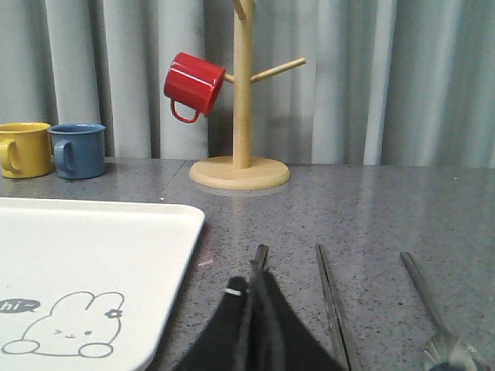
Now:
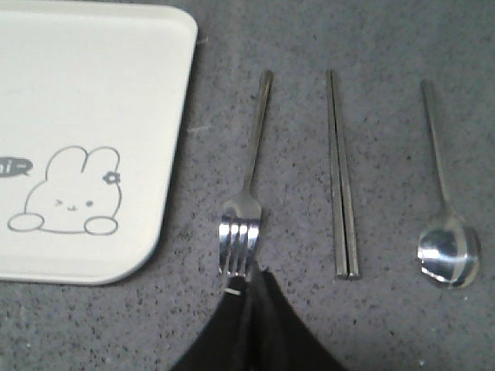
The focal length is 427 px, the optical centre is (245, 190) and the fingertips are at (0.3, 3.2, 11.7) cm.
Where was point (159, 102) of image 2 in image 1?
[167, 263]
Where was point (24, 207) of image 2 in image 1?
[23, 335]
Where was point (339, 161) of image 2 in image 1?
[334, 301]
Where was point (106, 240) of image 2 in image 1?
[99, 361]
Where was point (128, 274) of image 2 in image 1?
out of view
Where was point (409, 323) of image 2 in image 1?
out of view
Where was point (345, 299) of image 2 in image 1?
out of view
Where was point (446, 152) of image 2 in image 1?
[435, 300]
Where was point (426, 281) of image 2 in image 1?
out of view
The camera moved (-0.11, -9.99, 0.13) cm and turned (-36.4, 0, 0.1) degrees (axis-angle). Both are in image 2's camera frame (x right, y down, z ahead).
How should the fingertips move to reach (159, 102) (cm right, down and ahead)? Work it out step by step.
Match in image 1: (167, 263)
Lens distortion: small
Corrected for the turn = (167, 263) rotated by (36.4, 0, -0.1) degrees = (159, -25)
Parallax in y = -25 − 102 = -127 px
Pixels from centre = -25 − 190 = -215 px
Depth = (focal length × move down − pixels from centre × move ahead) / parallax = (427 × (-9.99) − (-215) × 0.13) / (-127) = (-4265.73 − (-27.95)) / (-127) = -4237.78 / (-127) = 33.4 cm
Right of the camera = (x − centre x) × depth / focal length = (159 − 245) × 33.4 / 427 = -6.7 cm
Down from the camera = (y − centre y) × depth / focal length = (102 − 190) × 33.4 / 427 = -6.9 cm
From the fingertips = (right, down, depth) − fingertips = (-6.7, -6.9, 33.4) − (0.3, 3.2, 11.7) = (-7.0, -10.1, 21.7) cm
Between the fingers? no
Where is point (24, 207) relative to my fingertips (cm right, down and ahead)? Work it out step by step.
Match in image 1: (23, 335)
Lens distortion: small
Corrected for the turn = (23, 335) rotated by (36.4, 0, -0.1) degrees = (24, 55)
Parallax in y = 55 − 207 = -152 px
Pixels from centre = 55 − 190 = -135 px
Depth = (focal length × move down − pixels from centre × move ahead) / parallax = (427 × (-9.99) − (-135) × 0.13) / (-152) = (-4265.73 − (-17.55)) / (-152) = -4248.18 / (-152) = 27.9 cm
Right of the camera ≈ -14.2 cm
Down from the camera ≈ 1.1 cm
From the fingertips = (right, down, depth) − fingertips = (-14.2, 1.1, 27.9) − (0.3, 3.2, 11.7) = (-14.5, -2.1, 16.2) cm
Between the fingers? no
